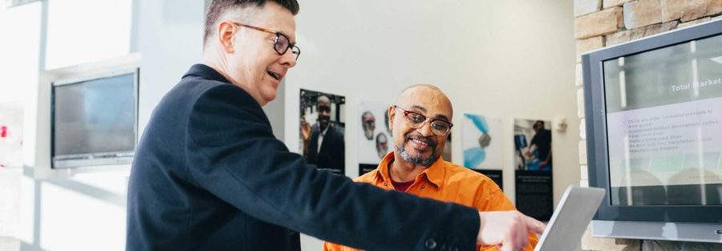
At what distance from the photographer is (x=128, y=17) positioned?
14.8 ft

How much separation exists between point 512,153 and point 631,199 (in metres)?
3.46

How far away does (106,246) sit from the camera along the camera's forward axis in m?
4.44

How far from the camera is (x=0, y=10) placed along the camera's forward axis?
570 cm

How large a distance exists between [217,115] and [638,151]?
1.94 metres

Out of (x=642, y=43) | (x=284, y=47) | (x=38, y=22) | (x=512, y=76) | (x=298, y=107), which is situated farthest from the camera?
(x=512, y=76)

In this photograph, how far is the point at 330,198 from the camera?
3.84 ft

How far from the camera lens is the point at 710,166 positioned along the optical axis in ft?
7.91

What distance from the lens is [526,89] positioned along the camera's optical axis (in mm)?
6316

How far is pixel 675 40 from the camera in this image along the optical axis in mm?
2504

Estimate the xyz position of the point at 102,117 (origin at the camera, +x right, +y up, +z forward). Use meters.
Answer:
(-1.81, 0.06, 4.77)

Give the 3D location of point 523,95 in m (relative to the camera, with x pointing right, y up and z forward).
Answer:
(1.49, 0.27, 6.27)

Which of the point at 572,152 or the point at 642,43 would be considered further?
the point at 572,152

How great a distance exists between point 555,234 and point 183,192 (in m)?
0.71

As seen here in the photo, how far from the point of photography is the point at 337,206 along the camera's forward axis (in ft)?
3.83

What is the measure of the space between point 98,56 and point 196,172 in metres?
3.80

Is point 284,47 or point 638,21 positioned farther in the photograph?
point 638,21

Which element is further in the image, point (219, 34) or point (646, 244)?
point (646, 244)

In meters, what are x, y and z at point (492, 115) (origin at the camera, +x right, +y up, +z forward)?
(1.14, 0.08, 5.93)

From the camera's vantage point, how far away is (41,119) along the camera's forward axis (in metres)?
5.12

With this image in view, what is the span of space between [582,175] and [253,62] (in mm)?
1905

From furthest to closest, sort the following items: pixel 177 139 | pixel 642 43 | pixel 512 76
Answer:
pixel 512 76 → pixel 642 43 → pixel 177 139

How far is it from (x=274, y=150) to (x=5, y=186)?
5.69 metres
